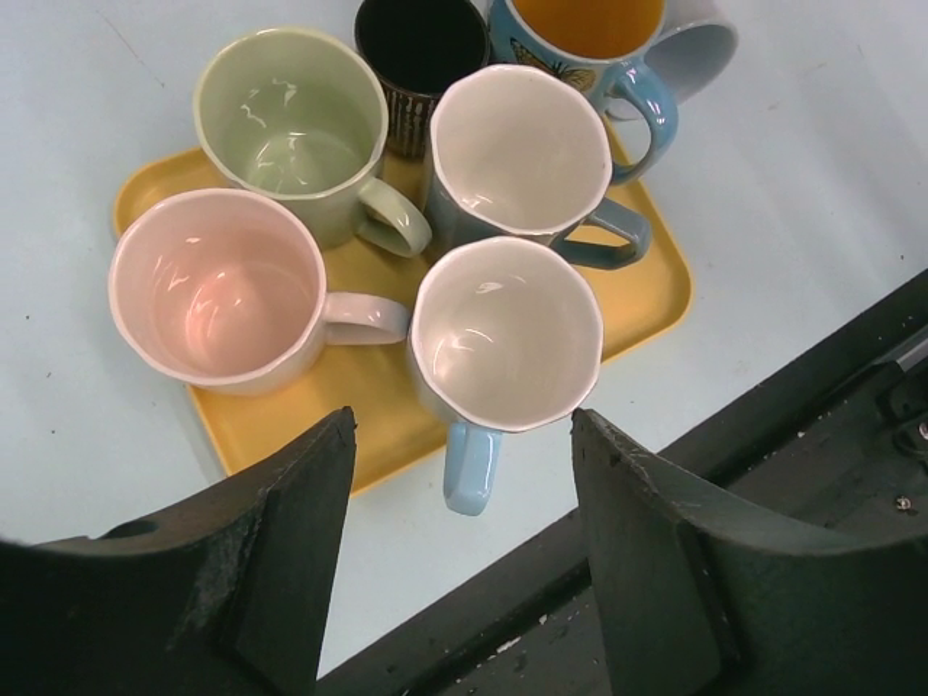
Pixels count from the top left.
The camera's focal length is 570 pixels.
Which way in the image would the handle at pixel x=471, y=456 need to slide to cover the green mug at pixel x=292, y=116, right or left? Left
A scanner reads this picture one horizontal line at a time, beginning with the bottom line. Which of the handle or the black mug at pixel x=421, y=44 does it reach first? The handle
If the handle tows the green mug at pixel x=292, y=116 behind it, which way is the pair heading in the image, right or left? Right
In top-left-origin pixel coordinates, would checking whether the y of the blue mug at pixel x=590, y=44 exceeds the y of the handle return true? No
